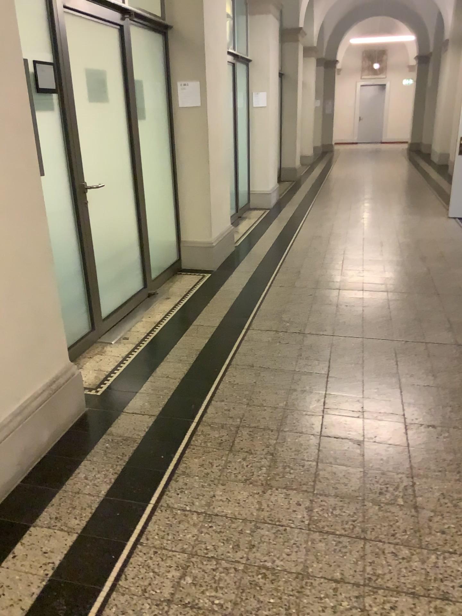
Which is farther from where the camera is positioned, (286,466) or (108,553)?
(286,466)

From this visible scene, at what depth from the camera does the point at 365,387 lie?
2.88 metres

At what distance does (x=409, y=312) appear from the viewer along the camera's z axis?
3.88 metres

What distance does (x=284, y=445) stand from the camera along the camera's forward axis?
2402mm

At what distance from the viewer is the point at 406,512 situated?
1977 millimetres

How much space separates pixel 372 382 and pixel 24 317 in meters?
1.90

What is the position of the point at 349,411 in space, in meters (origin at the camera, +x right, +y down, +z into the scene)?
(0.62, 0.57, 2.65)

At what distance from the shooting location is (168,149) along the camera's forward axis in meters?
4.86

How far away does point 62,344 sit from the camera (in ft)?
8.45

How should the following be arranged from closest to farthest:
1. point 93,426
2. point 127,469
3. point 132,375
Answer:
point 127,469
point 93,426
point 132,375

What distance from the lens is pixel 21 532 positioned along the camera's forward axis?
6.34 feet

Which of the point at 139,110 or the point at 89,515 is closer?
the point at 89,515

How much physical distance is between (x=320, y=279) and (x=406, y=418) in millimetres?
2292

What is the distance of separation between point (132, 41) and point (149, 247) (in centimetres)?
163

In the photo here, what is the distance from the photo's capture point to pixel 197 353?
3338mm

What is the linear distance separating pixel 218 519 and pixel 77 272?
6.37 ft

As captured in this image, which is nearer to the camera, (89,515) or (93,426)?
(89,515)

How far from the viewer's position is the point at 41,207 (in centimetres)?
228

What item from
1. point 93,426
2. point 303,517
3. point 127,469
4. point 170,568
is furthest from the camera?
point 93,426

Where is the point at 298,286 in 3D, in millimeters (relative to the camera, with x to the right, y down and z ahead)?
(611, -133, 4551)

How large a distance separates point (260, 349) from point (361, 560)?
172 centimetres

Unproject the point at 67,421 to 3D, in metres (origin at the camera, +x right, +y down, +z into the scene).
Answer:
(-0.82, 0.60, 2.57)

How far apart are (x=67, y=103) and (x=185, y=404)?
1.85 meters
